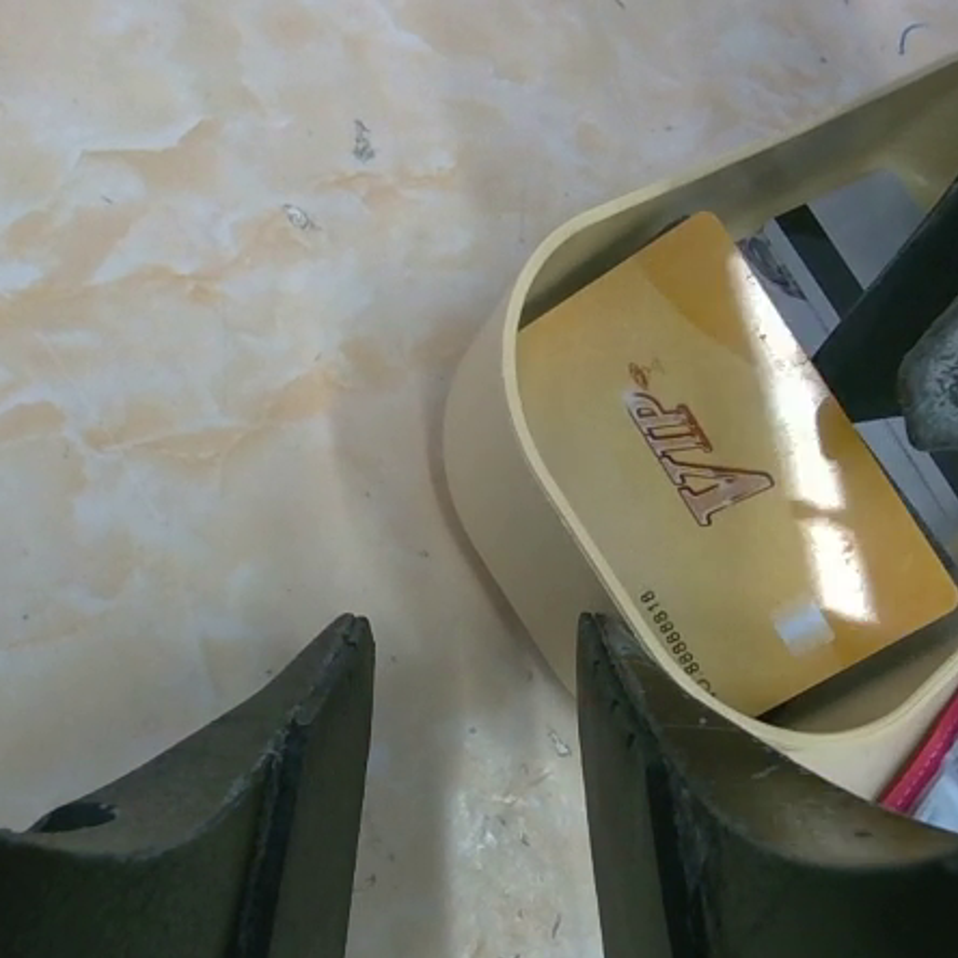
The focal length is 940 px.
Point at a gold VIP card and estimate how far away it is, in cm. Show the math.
Position in the image: (777, 570)
Endpoints: (587, 287), (840, 670)
Size in the image = sqrt((840 - 587)^2 + (670 - 287)^2) = 459 px
True size ≈ 8.5 cm
Distance from the camera = focal length * true size / size in the image = 940 * 8.5 / 459 = 17.4 cm
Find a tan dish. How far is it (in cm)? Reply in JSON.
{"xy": [849, 728], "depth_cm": 15.0}
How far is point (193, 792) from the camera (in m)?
0.079
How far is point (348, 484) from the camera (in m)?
0.179
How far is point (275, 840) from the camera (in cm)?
7.6
